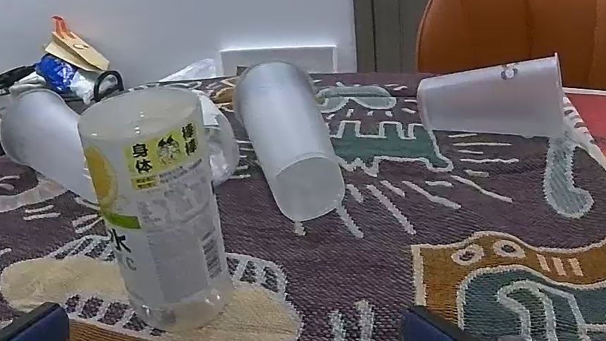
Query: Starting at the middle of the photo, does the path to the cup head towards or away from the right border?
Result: towards
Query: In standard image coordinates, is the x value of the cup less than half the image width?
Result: no
